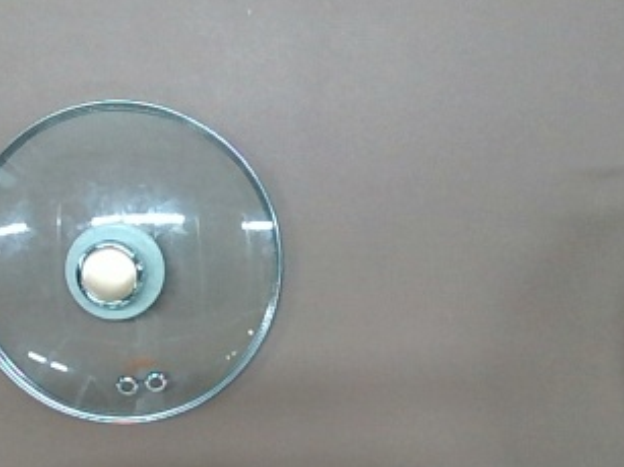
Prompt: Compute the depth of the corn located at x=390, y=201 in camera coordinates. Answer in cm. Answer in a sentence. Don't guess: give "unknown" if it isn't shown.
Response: unknown

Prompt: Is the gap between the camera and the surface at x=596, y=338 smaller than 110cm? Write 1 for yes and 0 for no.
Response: 1

